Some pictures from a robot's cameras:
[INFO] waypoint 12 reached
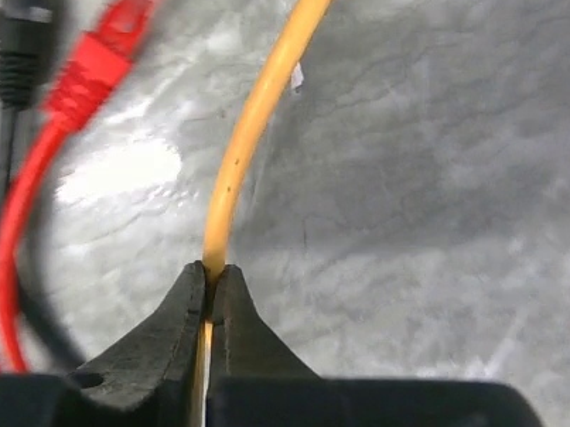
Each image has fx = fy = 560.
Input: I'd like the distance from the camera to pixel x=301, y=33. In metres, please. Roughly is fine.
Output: 0.11
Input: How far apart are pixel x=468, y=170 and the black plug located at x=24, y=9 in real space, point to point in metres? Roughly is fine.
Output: 0.12
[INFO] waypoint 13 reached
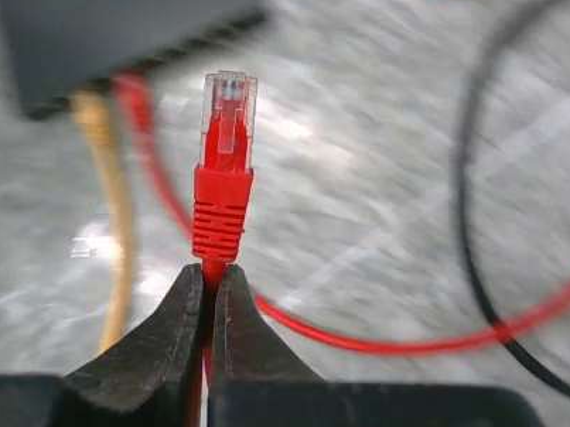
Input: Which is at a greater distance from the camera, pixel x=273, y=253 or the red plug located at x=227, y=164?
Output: pixel x=273, y=253
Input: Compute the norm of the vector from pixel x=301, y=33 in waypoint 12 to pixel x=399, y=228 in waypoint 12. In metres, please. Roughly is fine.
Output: 0.07
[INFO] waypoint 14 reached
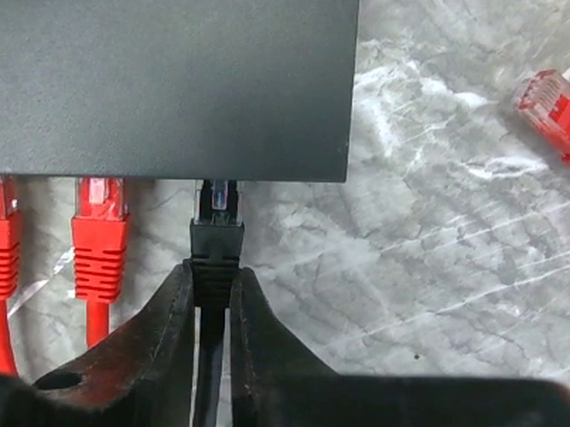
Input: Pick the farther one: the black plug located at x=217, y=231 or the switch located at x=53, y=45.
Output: black plug
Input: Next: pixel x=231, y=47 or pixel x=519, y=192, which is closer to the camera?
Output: pixel x=231, y=47
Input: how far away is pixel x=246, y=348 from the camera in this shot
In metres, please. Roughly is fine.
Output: 0.09
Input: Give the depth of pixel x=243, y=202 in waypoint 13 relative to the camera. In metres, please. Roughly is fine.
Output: 0.13
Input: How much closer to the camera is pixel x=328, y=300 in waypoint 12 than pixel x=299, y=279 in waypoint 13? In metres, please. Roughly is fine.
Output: 0.13
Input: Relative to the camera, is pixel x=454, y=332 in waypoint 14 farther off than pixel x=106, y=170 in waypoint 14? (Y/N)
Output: Y
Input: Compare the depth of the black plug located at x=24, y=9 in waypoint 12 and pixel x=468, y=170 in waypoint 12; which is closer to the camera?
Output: black plug located at x=24, y=9 in waypoint 12
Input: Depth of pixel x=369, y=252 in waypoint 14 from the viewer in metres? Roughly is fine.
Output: 0.16
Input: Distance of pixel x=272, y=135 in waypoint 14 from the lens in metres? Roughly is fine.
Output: 0.12
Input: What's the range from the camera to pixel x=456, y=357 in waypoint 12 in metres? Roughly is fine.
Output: 0.18
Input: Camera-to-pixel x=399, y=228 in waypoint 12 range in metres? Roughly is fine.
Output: 0.16
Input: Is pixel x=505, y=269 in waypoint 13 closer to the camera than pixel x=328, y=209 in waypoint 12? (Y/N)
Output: N
